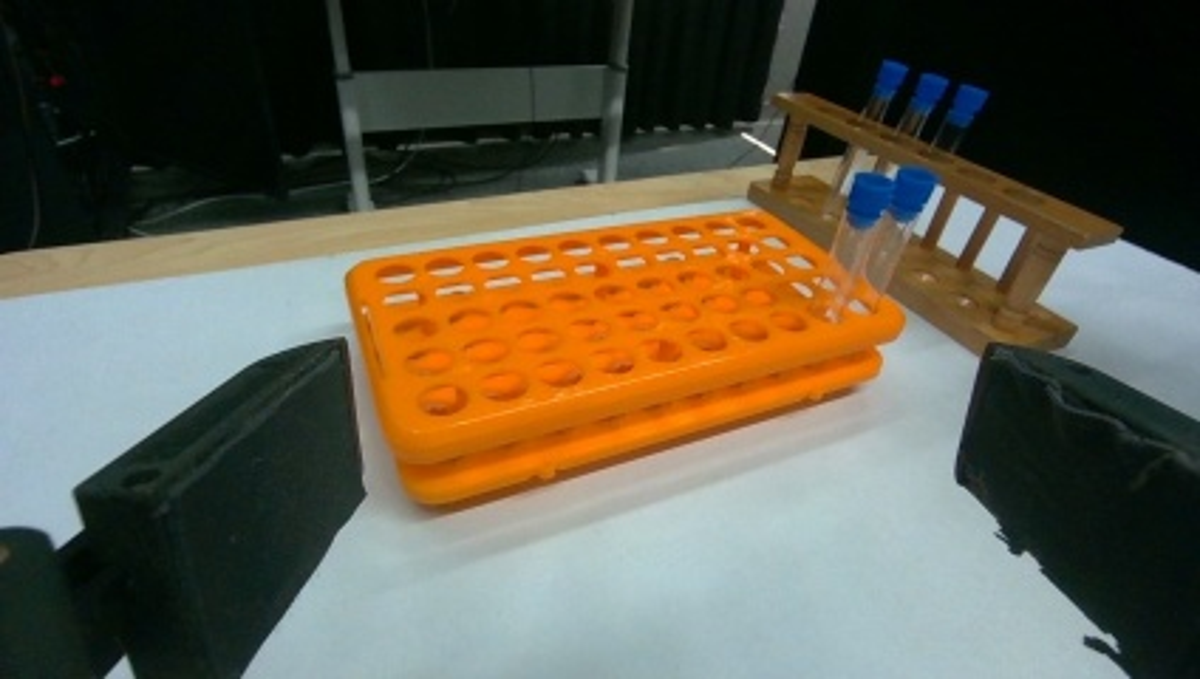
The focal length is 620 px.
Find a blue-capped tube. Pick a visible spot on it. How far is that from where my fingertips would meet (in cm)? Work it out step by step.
Where the fingertips would meet: at (652, 381), depth: about 11.4 cm
Blue-capped tube: at (867, 202), depth: about 24.5 cm
Forward = object depth - fingertip depth = 24.5 - 11.4 = 13.1 cm
Right of the fingertips: about 9.7 cm
Down from the fingertips: about -6.3 cm
Distance = sqrt(forward^2 + right^2 + down^2) = sqrt(13.1^2 + 9.7^2 + (-6.3)^2) = 17.5 cm
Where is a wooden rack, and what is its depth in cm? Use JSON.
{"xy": [986, 309], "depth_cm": 37.2}
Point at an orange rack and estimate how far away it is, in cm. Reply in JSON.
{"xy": [567, 346], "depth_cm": 25.0}
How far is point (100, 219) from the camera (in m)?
1.38
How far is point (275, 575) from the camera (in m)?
0.07
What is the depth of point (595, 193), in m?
0.54
